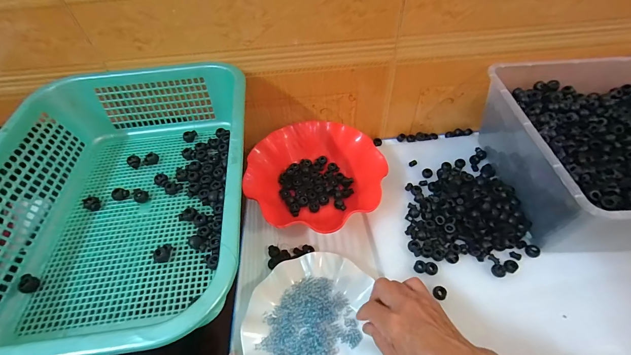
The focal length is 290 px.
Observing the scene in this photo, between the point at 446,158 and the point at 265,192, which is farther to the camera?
the point at 446,158

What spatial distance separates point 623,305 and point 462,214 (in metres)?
0.216

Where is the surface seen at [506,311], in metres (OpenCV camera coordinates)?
(0.255, 0.178, 0.392)

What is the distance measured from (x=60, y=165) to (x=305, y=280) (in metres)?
0.386

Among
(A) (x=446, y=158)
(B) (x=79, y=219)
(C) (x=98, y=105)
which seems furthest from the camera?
(A) (x=446, y=158)

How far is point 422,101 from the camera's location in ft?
1.758

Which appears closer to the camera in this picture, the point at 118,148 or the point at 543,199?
the point at 543,199

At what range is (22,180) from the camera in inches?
14.42

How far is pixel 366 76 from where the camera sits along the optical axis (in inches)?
19.63

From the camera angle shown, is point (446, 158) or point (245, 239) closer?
point (245, 239)

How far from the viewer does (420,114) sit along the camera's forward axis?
1.854 feet

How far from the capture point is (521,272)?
0.404 m

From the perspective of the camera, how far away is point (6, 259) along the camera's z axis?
332mm

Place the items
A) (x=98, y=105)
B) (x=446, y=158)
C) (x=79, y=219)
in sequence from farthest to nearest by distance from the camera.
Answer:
(x=446, y=158), (x=98, y=105), (x=79, y=219)

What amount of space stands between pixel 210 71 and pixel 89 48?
0.173m

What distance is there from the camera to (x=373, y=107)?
1.791 feet

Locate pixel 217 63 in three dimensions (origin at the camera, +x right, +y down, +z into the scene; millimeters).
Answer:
(-149, -174, 447)

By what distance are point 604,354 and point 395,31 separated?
0.499 m

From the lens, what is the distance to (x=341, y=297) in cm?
40.4

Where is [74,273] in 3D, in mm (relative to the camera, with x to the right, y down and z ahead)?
(-284, 113, 347)

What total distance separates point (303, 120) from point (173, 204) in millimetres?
271

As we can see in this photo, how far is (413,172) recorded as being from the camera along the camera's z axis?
531 millimetres

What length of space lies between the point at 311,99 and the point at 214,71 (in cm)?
16.5
